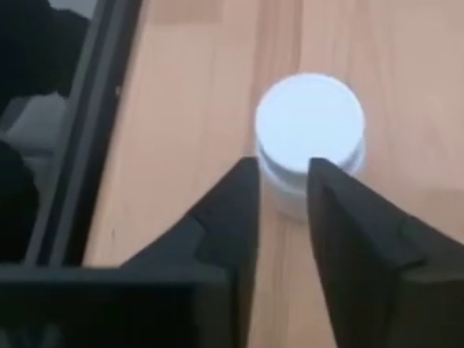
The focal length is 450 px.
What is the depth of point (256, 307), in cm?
18.7
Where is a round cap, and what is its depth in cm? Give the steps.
Location: (311, 113)
Edge pixels: (255, 123), (364, 123)
Apparent span = 364 - 255 = 109 px
True span ≈ 3.5 cm
Depth = focal length · true span / apparent span = 450 · 3.5 / 109 = 14.4 cm
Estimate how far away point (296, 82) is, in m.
0.15
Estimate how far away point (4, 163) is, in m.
0.52
